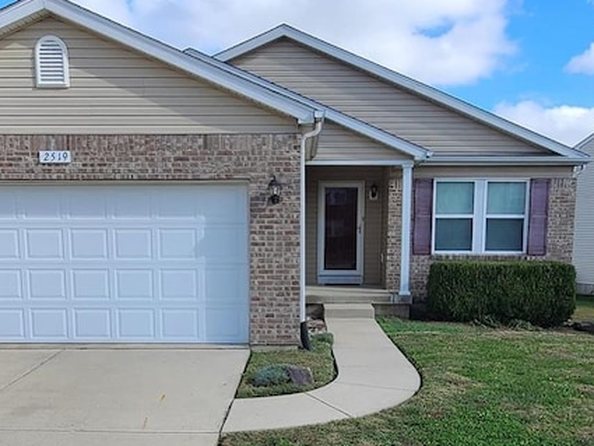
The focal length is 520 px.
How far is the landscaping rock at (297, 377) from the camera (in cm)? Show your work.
Edge pixels: (288, 376), (313, 376)
Real span ≈ 28.0 cm
Span in the image = 313 - 288 = 25 px
Depth = focal length * real span / span in the image = 520 * 28.0 / 25 = 582.4 cm
